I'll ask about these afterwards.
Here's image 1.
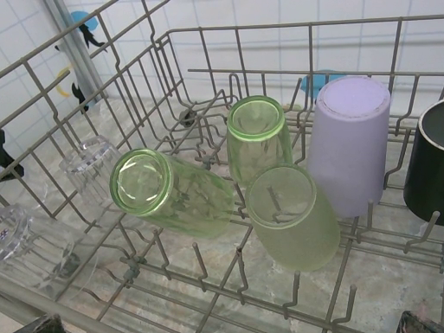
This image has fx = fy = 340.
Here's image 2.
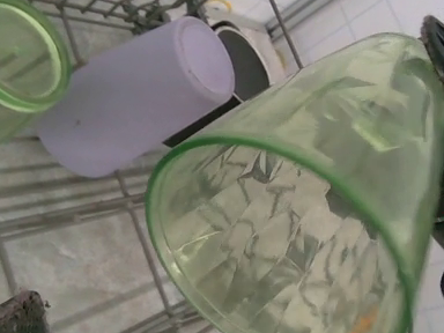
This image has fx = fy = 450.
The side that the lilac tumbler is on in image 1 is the right.
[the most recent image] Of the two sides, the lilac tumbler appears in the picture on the left.
